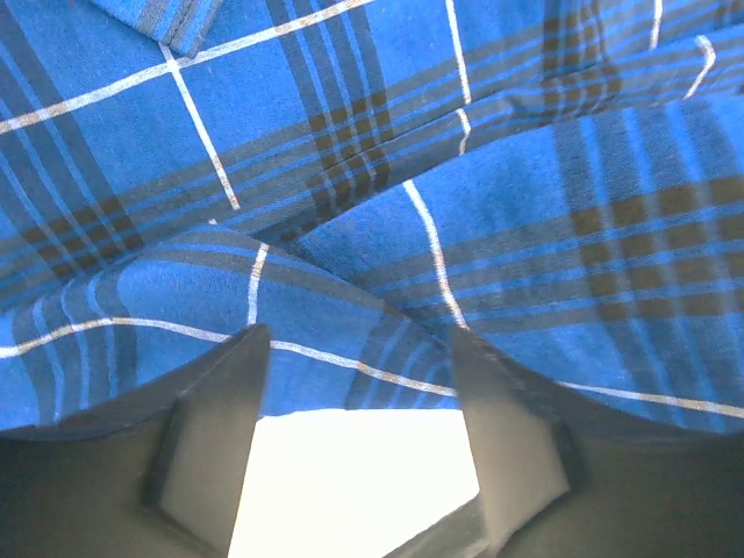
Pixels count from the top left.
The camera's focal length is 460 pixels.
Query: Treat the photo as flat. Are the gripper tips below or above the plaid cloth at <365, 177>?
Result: below
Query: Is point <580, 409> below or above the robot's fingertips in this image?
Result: below
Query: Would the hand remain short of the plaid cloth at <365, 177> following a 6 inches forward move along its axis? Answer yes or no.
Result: no
